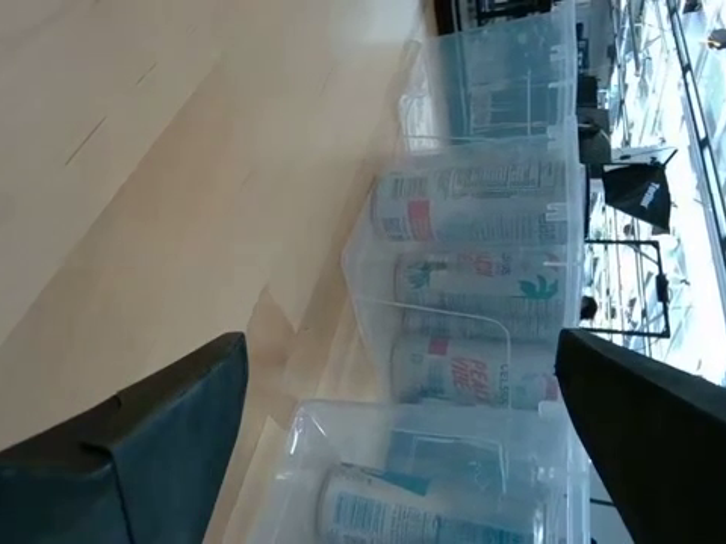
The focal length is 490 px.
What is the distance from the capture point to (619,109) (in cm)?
407.8

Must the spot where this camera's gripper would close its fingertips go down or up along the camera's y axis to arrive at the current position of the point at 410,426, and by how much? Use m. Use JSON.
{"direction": "down", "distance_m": 0.061}

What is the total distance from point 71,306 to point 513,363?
0.282 metres

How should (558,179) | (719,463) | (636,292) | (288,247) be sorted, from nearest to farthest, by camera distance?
1. (719,463)
2. (288,247)
3. (558,179)
4. (636,292)

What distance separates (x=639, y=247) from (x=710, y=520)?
13.160ft

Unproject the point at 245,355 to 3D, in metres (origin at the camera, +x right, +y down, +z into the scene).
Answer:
(-0.025, 0.018, 0.102)

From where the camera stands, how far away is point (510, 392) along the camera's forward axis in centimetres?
35.1

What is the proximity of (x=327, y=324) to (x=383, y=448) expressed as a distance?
0.279 feet

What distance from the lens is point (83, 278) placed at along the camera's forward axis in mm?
141

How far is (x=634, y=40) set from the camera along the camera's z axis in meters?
4.127

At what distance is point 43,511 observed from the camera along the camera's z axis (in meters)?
0.045

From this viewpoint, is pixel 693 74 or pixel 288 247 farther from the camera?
pixel 693 74

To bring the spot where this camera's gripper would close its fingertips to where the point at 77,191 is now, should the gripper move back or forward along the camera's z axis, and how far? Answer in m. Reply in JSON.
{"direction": "forward", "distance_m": 0.029}

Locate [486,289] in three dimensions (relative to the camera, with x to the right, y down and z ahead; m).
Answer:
(0.082, 0.012, 0.332)

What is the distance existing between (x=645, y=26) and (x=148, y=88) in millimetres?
5031

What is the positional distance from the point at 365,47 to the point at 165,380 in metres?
0.338

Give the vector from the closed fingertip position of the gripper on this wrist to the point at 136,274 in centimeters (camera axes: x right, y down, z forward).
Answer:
(-8.3, -1.8, 5.1)

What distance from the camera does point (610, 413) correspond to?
0.090 metres

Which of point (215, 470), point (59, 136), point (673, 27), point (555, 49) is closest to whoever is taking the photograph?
point (215, 470)

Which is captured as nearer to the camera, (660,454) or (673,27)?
(660,454)

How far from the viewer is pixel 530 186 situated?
0.322m

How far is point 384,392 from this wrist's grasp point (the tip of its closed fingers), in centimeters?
31.8

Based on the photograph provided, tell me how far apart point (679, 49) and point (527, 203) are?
4.678 m

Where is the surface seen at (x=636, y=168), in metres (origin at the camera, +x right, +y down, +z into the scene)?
(1.494, -0.568, 2.719)

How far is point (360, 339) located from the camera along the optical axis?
0.370 meters

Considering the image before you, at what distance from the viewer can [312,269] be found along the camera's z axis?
28.5 centimetres

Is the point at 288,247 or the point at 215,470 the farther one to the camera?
the point at 288,247
